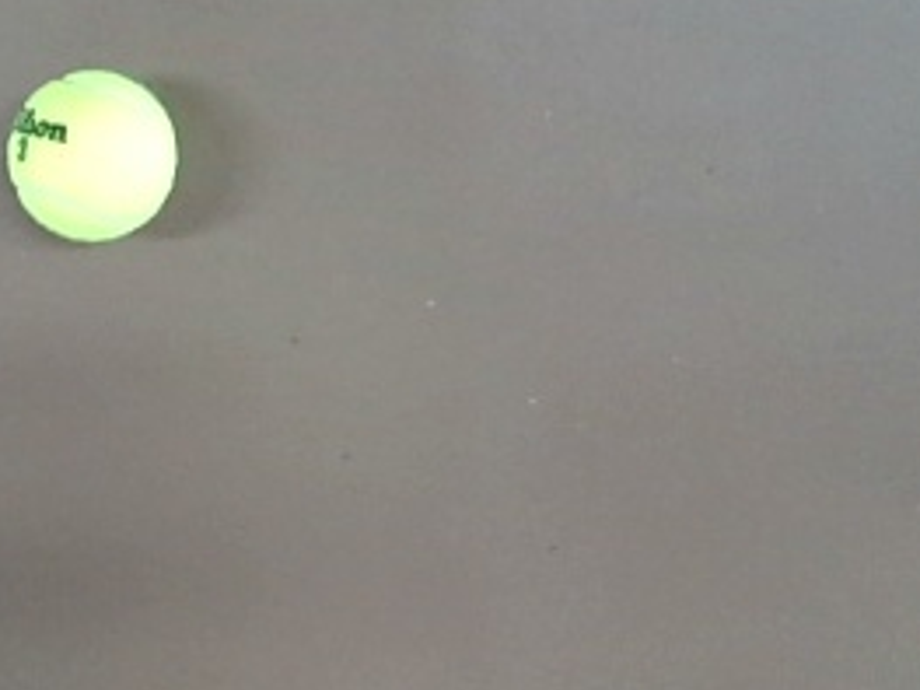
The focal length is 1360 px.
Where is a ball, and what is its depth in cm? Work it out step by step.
Position in the image: (96, 134)
Edges: (8, 155), (176, 155)
Size in the image = 176 - 8 = 168 px
Physical size ≈ 6.6 cm
Depth = focal length * physical size / size in the image = 1360 * 6.6 / 168 = 53.4 cm
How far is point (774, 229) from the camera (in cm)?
58.1
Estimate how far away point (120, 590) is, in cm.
62.6
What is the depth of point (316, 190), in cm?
58.5
